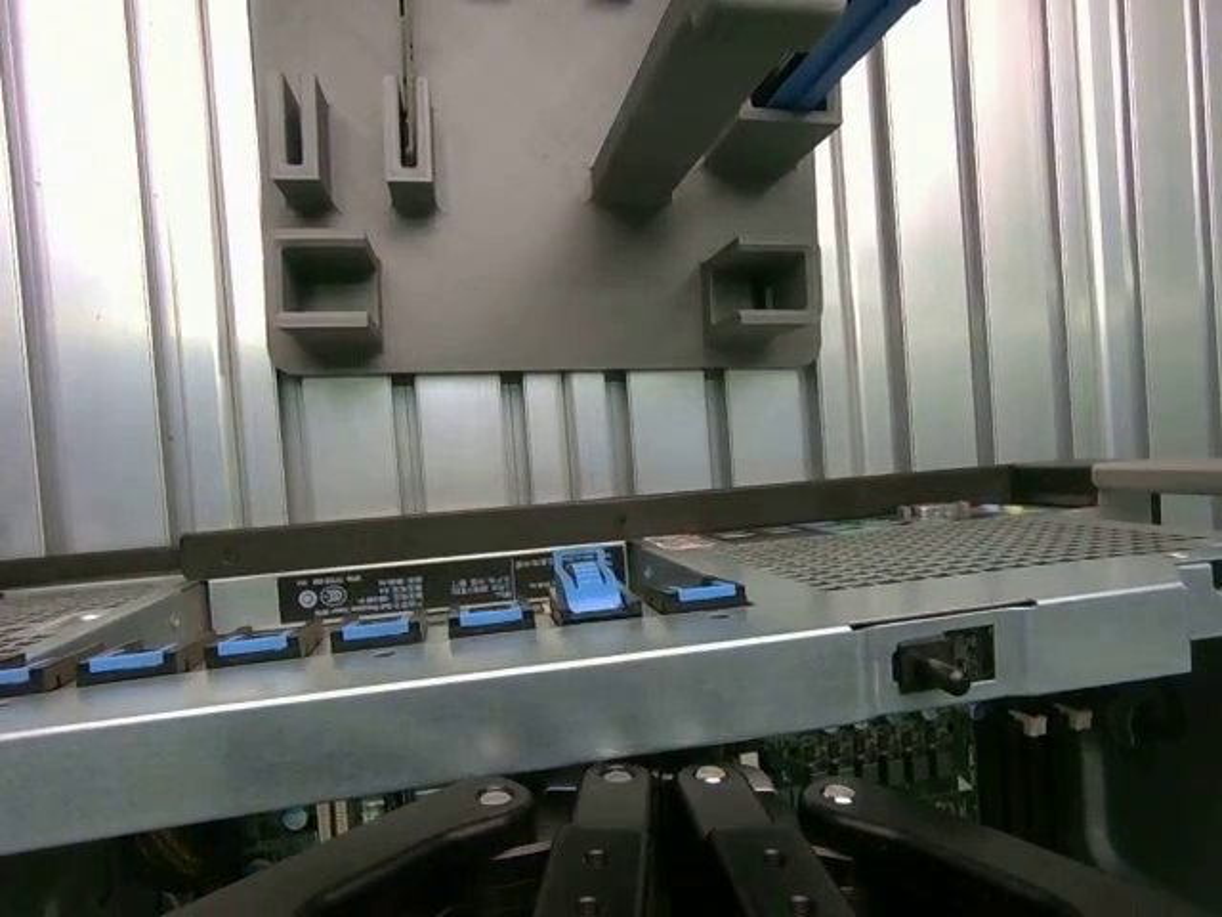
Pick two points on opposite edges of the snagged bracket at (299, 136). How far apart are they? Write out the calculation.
Physical size: about 4.1 cm
Edges: (297, 89), (303, 215)
Apparent size = sqrt((303 - 297)^2 + (215 - 89)^2) = 126 px
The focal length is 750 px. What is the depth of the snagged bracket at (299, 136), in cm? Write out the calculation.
Depth = focal length * physical size / apparent size = 750 * 4.1 / 126 = 24.4 cm
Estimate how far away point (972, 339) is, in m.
0.32
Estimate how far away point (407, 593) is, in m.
0.26
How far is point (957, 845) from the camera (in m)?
0.09
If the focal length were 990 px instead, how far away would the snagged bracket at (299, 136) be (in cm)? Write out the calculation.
Depth = focal length * physical size / apparent size = 990 * 4.1 / 126 = 32.2 cm
